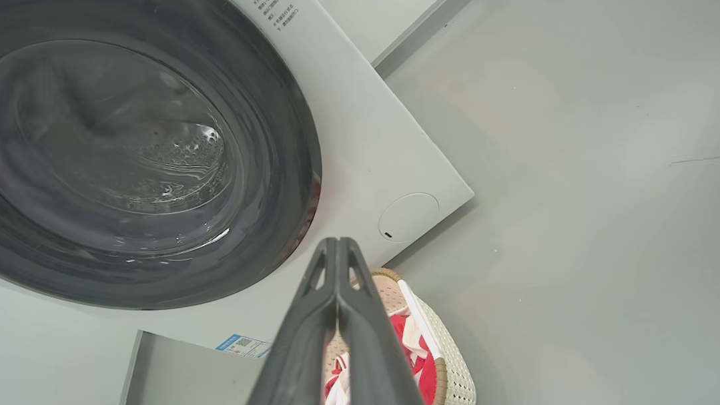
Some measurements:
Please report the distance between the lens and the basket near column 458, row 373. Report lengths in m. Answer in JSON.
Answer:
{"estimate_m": 0.36}
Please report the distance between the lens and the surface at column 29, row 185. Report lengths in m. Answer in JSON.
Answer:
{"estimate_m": 0.40}
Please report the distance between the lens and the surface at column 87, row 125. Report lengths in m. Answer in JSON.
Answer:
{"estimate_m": 0.41}
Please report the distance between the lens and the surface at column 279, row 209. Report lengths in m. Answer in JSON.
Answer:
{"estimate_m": 0.46}
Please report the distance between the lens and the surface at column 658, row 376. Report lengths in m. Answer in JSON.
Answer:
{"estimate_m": 0.31}
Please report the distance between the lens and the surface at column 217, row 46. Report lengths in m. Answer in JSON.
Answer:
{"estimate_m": 0.34}
